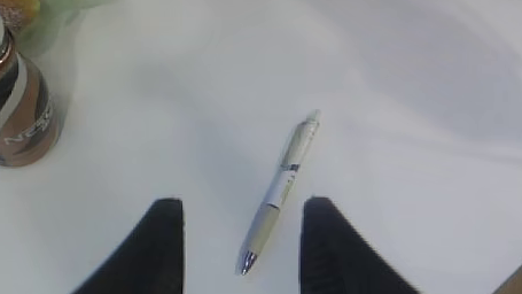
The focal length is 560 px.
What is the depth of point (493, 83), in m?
0.530
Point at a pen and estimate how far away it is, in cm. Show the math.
Location: (274, 200)
Edges: (241, 272), (314, 111)
Size in pixels = √((314 − 241)² + (272 − 111)²) = 177 px
True size ≈ 14.8 cm
Depth = focal length × true size / size in pixels = 560 × 14.8 / 177 = 46.8 cm
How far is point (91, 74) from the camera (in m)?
0.465
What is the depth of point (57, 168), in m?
0.428
